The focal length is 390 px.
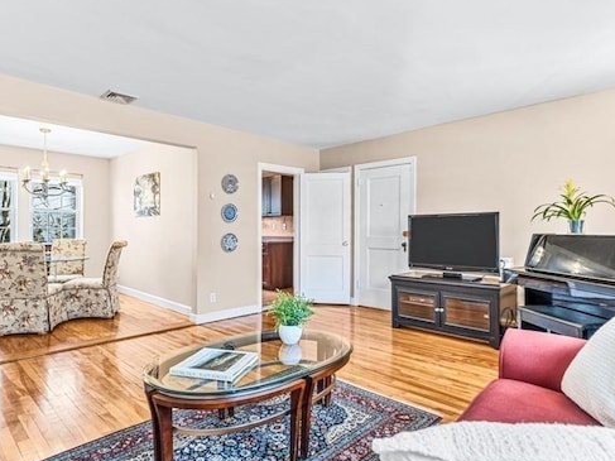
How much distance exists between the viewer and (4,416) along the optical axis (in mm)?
2299

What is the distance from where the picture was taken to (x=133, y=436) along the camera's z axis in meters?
2.08

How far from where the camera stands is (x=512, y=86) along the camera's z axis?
348 cm

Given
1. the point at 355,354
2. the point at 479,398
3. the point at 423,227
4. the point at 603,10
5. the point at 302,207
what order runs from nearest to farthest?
the point at 479,398
the point at 603,10
the point at 355,354
the point at 423,227
the point at 302,207

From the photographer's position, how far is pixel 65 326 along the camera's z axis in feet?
14.7

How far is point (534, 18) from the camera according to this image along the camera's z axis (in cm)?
236

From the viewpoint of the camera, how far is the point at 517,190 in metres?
4.14

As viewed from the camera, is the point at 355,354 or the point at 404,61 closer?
the point at 404,61

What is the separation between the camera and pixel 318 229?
580 centimetres

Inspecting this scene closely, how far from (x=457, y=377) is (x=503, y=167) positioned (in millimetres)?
2385

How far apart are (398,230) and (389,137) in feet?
4.14

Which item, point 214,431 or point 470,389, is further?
point 470,389

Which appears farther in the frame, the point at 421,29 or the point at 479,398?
the point at 421,29

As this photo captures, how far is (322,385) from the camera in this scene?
7.92ft

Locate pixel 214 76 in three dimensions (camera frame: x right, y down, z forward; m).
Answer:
(-0.77, -1.27, 3.22)

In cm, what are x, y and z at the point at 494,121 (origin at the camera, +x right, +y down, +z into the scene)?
(203, -118, 430)

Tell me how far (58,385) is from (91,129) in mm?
2277

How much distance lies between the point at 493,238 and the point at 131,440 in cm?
347

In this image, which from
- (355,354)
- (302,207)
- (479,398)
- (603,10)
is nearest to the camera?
(479,398)

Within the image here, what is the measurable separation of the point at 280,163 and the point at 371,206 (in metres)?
1.42

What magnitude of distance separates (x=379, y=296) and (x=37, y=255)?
411cm

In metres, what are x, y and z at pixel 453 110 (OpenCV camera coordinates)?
(1.56, -1.27, 4.20)

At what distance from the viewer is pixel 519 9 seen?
2.26 m
